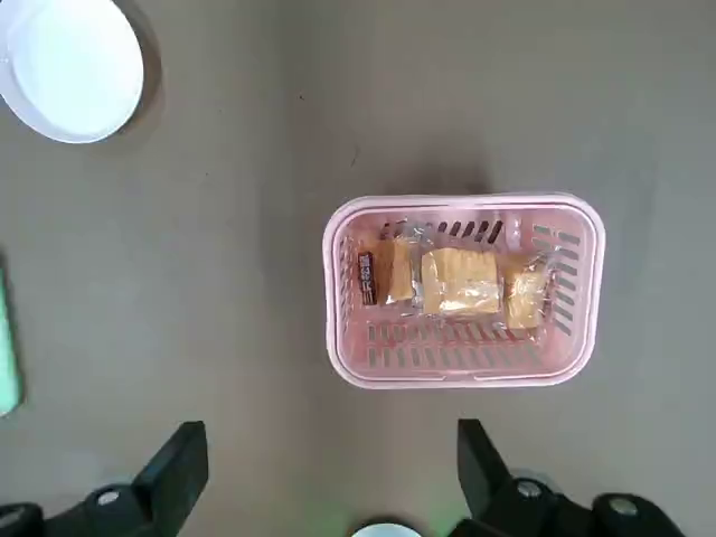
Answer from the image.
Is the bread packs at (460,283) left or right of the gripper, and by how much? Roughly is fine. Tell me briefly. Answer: Estimate: 5 inches right.
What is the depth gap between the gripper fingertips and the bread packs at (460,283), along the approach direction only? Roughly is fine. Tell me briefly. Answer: 12 inches ahead.
